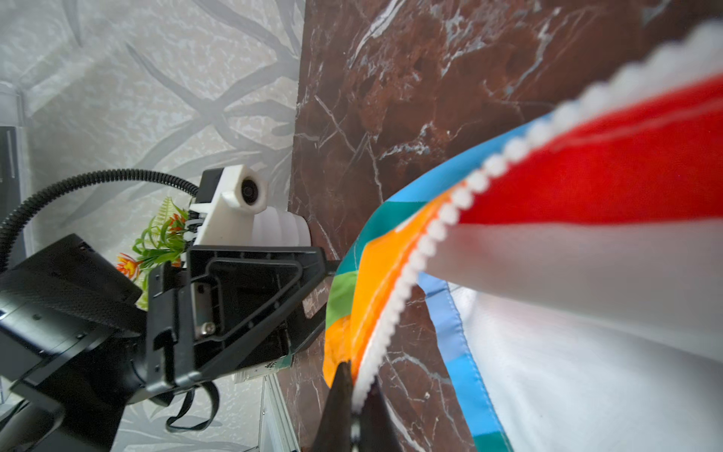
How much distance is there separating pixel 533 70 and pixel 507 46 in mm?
21

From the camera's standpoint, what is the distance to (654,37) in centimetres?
8.6

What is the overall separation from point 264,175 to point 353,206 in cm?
28.3

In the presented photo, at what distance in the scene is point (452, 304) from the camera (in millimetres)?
152

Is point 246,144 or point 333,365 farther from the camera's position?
point 246,144

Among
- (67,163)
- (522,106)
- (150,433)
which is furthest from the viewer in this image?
(150,433)

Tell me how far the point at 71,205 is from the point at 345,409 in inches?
19.61

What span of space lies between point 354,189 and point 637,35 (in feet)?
0.629

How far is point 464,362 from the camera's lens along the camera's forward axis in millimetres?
144

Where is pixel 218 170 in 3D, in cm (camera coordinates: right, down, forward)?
(-10.5, -4.2, 20.0)

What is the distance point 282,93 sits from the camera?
0.451m

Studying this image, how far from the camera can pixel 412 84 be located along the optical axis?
185mm

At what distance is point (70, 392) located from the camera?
0.155 meters

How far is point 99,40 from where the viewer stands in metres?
0.332

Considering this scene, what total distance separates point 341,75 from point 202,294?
9.65 inches

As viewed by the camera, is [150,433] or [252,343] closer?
[252,343]

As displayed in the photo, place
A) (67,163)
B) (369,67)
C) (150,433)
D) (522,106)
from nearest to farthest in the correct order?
(522,106), (369,67), (67,163), (150,433)

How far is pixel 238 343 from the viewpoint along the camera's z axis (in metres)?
0.132

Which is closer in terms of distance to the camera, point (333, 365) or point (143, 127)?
point (333, 365)

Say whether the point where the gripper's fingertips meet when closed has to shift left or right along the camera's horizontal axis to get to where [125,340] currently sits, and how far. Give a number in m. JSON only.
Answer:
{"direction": "left", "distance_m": 0.148}

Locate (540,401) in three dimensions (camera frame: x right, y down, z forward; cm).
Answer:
(8.1, 7.0, 11.0)

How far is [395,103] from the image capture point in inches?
7.87

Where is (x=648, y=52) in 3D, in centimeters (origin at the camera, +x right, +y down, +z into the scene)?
(10.1, -5.6, 8.7)

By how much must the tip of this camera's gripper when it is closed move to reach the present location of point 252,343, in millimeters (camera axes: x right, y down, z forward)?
(-51, 6, 39)

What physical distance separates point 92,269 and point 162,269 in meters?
0.053

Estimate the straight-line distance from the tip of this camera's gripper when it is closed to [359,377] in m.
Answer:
0.021

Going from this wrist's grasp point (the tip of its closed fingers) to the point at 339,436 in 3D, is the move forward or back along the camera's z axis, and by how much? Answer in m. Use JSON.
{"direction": "back", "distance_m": 0.033}
